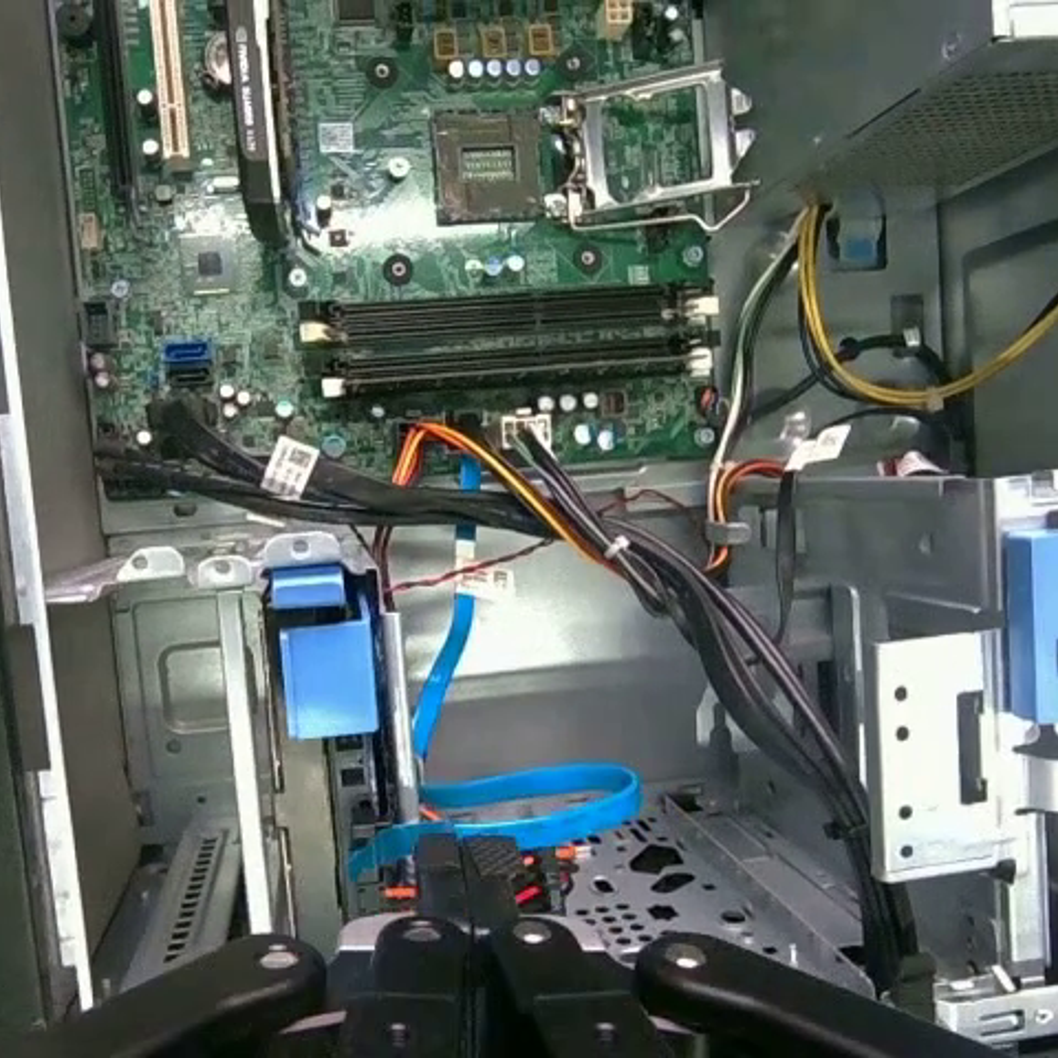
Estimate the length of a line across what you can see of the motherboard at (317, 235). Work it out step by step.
True span ~ 24.3 cm
Edges: (76, 235), (706, 235)
Span in pixels = 706 - 76 = 630 px
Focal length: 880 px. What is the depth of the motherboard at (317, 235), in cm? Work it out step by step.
Depth = focal length * true span / span in pixels = 880 * 24.3 / 630 = 33.9 cm
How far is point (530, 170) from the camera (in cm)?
33.9
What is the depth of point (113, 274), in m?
0.327
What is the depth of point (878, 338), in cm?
36.5
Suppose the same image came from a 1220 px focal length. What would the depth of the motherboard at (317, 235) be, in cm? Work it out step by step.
Depth = focal length * true span / span in pixels = 1220 * 24.3 / 630 = 47.1 cm
